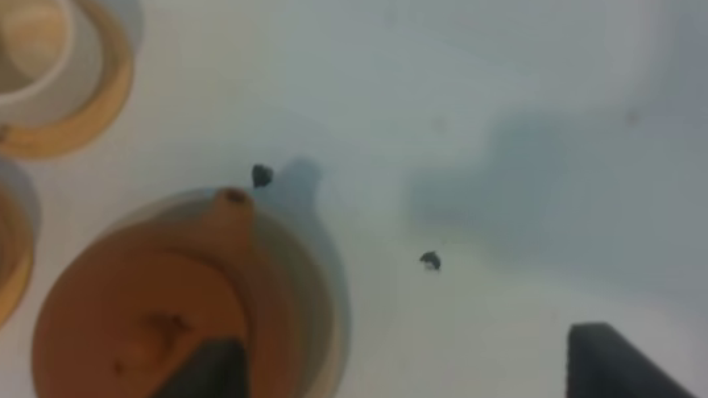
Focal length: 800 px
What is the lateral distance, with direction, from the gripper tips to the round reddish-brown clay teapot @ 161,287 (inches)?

Roughly 2.5 in left for the round reddish-brown clay teapot @ 161,287.

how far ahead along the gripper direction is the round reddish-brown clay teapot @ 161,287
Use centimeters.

The round reddish-brown clay teapot @ 161,287 is 11.5 cm ahead.

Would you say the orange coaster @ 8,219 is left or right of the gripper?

Left for the orange coaster @ 8,219.

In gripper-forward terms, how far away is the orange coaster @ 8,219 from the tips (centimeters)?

Around 18.9 cm to go.

